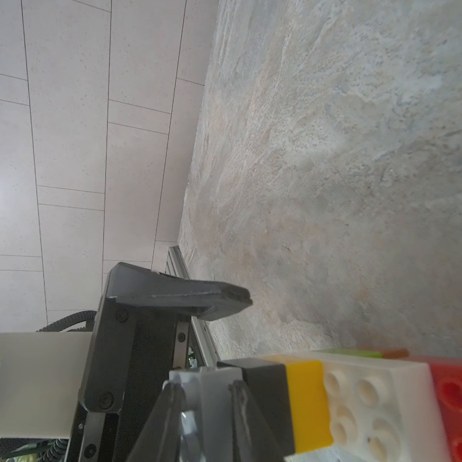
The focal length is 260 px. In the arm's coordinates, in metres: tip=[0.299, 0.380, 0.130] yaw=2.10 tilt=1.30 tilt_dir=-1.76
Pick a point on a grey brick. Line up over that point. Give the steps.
Grey brick: at (203, 376)
Where the gripper would land: (415, 370)
Gap right in the picture ≈ -0.010 m
Gap up in the picture ≈ 0.003 m
Picture right, in the arm's axes = (cos(yaw), sin(yaw)) = (cos(2.10), sin(2.10)) = (-0.505, 0.863)
Picture up, in the arm's axes = (-sin(yaw), cos(yaw)) = (-0.863, -0.505)
Move = gap right * picture right + gap up * picture up = -0.010 * (-0.505, 0.863) + 0.003 * (-0.863, -0.505) = (0.002, -0.010) m
New position = tip + move = (0.299, 0.380) + (0.002, -0.010) = (0.301, 0.370) m
Distance to move = sqrt(0.002^2 + (-0.010)^2) = 0.010 m
Already lined up (within 0.02 m)? 0.010 < 0.02, so yes
